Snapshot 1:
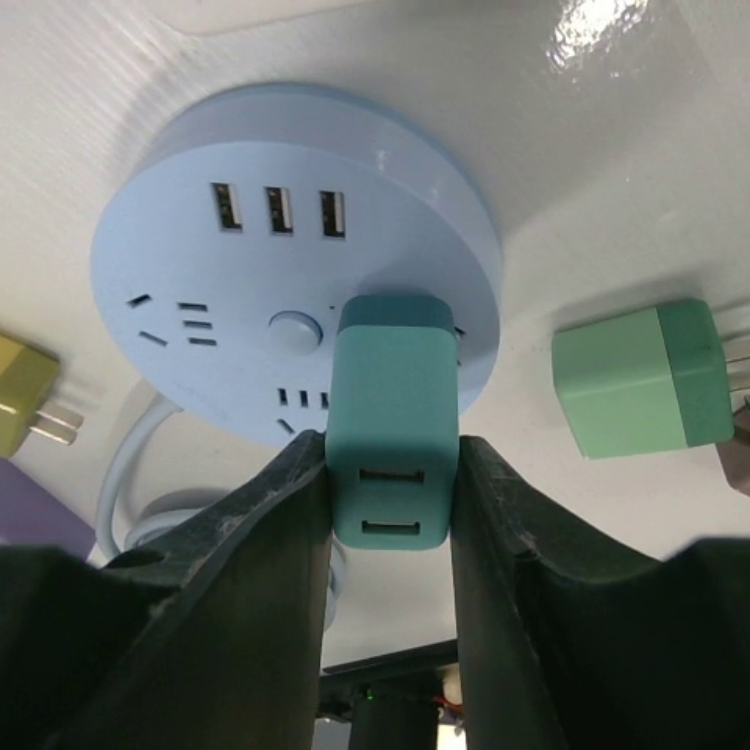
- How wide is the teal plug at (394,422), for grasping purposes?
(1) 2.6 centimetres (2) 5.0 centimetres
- 1
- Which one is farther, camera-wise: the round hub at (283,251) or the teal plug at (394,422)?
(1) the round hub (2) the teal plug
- 1
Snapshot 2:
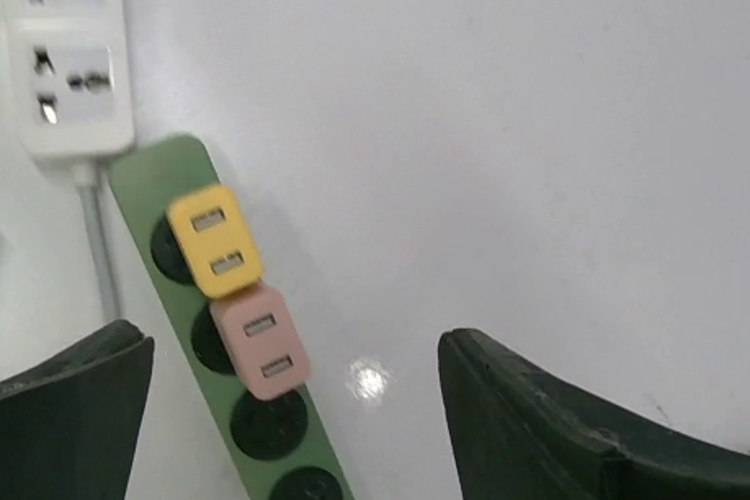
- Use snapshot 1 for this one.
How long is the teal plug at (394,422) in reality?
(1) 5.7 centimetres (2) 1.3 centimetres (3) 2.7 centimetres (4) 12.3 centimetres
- 1
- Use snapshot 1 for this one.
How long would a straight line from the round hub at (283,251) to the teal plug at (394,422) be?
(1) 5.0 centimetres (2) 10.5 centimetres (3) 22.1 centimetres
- 1
